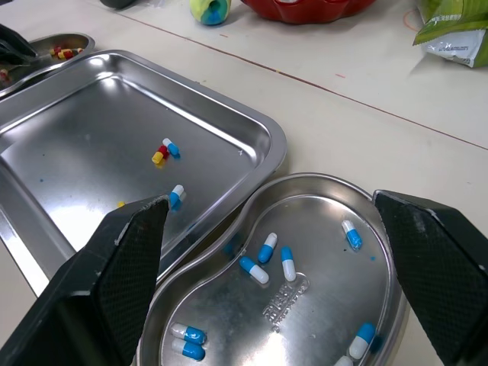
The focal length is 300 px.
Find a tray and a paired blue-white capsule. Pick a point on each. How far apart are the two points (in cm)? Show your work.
Tray: pixel (345, 289), depth: about 18.1 cm
Paired blue-white capsule: pixel (354, 240), depth: about 19.3 cm
Gap in the image plane: about 3.0 cm
Depth gap = 19.3 - 18.1 = 1.2 cm
Distance = sqrt(gap in the image plane^2 + depth gap^2) = sqrt(3.0^2 + 1.2^2) = 3.2 cm
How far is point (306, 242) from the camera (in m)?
0.20
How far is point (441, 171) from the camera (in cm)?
22.7
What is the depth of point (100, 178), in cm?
26.3
